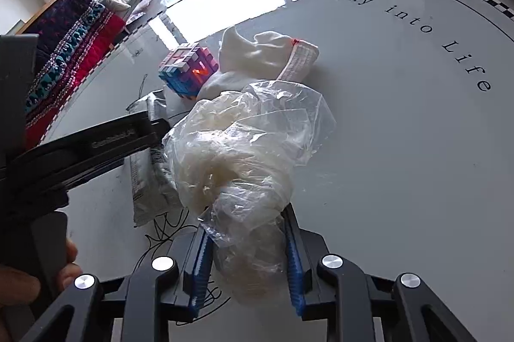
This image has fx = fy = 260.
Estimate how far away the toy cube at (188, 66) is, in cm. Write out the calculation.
True span ≈ 4.7 cm
Endpoints: (171, 89), (204, 47)
Span in the image = sqrt((204 - 171)^2 + (89 - 47)^2) = 53 px
Depth = focal length * true span / span in the image = 260 * 4.7 / 53 = 23.1 cm
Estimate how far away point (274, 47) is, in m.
0.19
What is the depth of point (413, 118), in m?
0.14
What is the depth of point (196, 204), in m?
0.10
